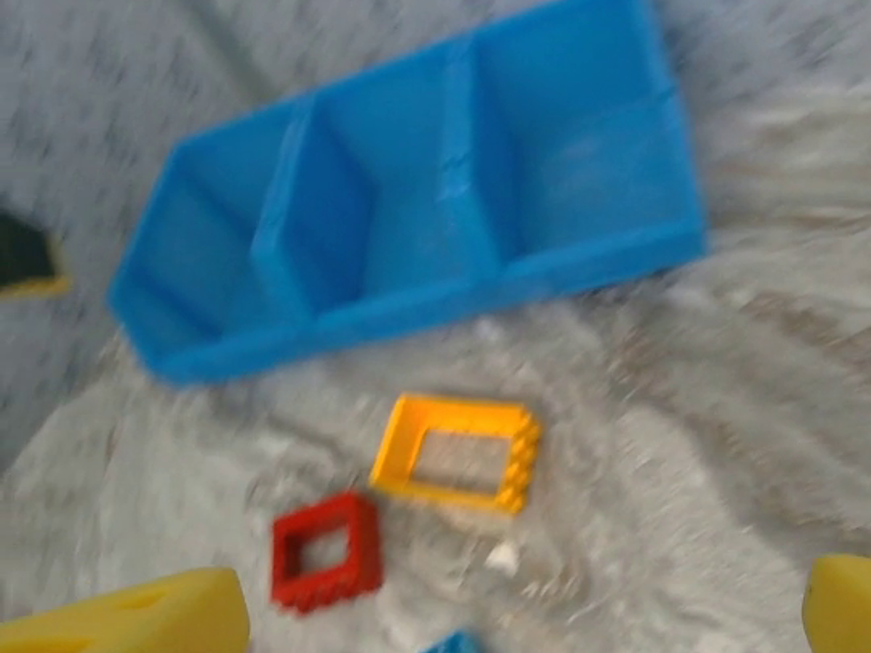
<question>What forward distance along the tool axis separates the fingertips from the red lego @ 298,589? No need to be exact.</question>
<answer>Roughly 0.22 m</answer>
<question>Tell me the sideways distance I'd have to cover to line up with the red lego @ 298,589. No need to be exact.</question>
<answer>Left: 0.14 m</answer>
